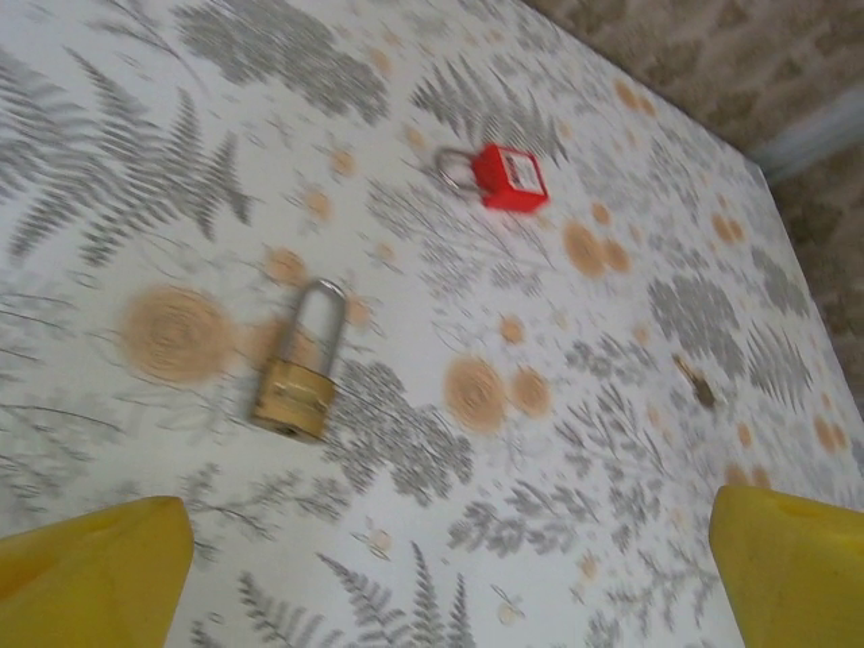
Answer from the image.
Q1. The gripper must shift which way to line up with the red padlock located at <510, 178>, left or right?
A1. Right

Q2. For this image, determine the depth of the brass padlock located at <297, 378>.
A2. 0.211 metres

Q3. What advance is still needed to bring the fingertips level with the red padlock located at <510, 178>?
A3. 0.275 metres

Q4. Check: the brass padlock located at <297, 378> lies to the left of the end effector? Return a boolean.
A4. True

